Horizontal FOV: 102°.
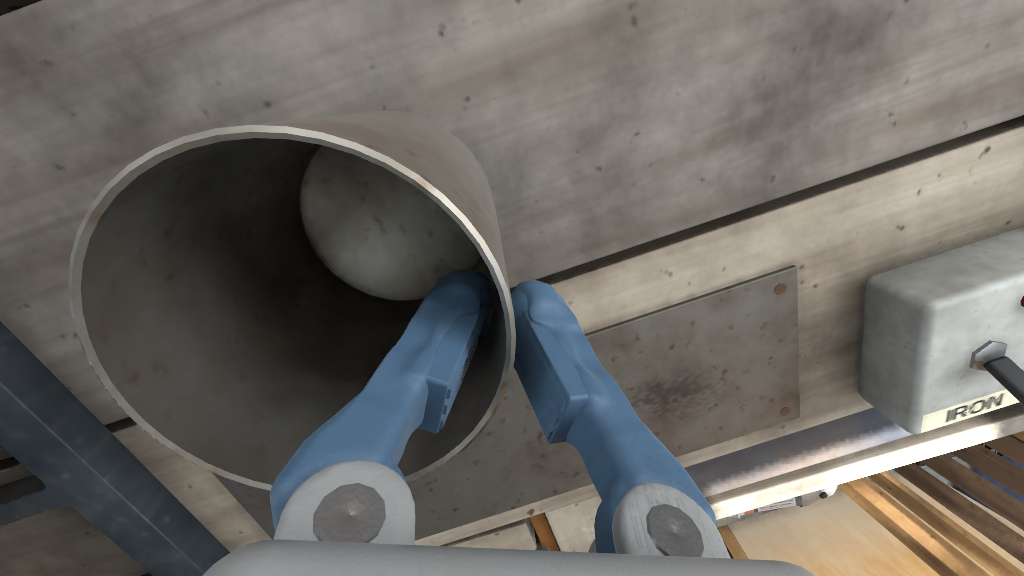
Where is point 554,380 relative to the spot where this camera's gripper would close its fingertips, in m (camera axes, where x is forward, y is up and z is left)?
(-0.029, -0.016, -0.014)

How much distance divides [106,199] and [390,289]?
0.13m

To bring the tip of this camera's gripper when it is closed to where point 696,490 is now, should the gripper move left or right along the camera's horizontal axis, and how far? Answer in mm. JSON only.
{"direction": "right", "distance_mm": 39}

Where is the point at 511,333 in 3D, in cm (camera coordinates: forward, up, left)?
(8.8, -1.0, 0.0)

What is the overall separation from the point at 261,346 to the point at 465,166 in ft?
0.28

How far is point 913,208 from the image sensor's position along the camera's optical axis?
25.8 cm

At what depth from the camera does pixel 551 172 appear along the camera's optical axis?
22.5 centimetres

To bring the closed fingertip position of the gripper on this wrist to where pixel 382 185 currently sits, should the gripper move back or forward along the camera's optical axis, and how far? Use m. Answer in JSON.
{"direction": "forward", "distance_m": 0.056}

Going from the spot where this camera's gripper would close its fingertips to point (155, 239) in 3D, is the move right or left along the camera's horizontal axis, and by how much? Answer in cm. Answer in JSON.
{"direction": "left", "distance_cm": 7.5}

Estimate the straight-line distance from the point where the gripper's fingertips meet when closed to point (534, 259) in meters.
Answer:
0.12

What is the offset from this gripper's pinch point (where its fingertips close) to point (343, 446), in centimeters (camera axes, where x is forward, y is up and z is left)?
(-5.5, -2.1, 2.3)

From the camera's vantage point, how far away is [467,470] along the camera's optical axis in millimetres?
301

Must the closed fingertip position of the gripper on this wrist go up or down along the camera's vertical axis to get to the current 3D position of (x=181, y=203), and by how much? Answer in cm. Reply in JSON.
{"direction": "up", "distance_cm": 2.5}

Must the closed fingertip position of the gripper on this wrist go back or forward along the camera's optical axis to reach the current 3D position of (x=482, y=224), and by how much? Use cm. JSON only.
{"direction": "back", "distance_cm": 3.3}

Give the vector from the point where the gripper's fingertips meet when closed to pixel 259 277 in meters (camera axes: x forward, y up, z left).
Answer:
(0.021, 0.009, 0.082)

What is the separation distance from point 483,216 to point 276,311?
0.305 feet

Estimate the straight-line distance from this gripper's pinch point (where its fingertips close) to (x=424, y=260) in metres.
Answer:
0.08

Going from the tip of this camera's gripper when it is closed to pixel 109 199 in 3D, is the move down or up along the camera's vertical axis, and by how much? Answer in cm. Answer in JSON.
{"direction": "up", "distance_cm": 2.0}

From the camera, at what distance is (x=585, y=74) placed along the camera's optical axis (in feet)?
0.68

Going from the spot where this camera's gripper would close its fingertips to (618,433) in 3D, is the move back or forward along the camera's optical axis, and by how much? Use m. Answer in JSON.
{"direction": "back", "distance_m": 0.038}
